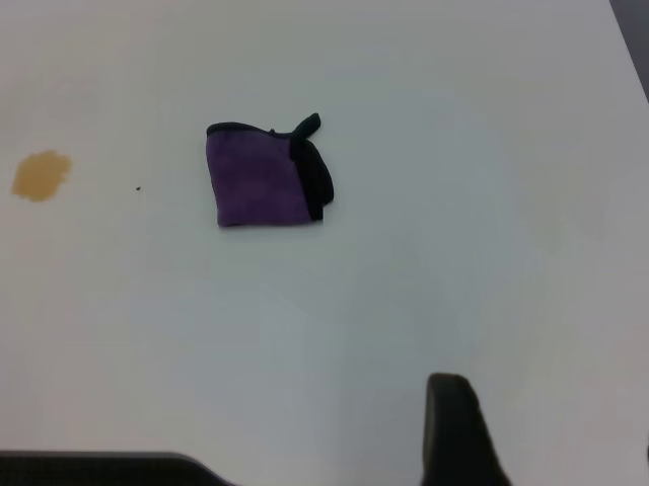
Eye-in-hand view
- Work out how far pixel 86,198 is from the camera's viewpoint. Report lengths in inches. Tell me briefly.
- Pixel 86,198 sits 22.7 inches from the camera.
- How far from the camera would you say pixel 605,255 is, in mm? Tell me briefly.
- From the viewpoint of this photo, pixel 605,255 is 541 millimeters away.
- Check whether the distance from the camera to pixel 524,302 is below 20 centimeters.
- Nope
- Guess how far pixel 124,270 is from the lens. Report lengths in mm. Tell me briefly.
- Pixel 124,270 appears at a camera distance of 536 millimeters.
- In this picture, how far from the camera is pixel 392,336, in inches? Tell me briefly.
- The estimated depth of pixel 392,336 from the camera is 19.8 inches.
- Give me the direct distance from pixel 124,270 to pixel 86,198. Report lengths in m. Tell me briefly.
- The direct distance between pixel 124,270 and pixel 86,198 works out to 0.090 meters.
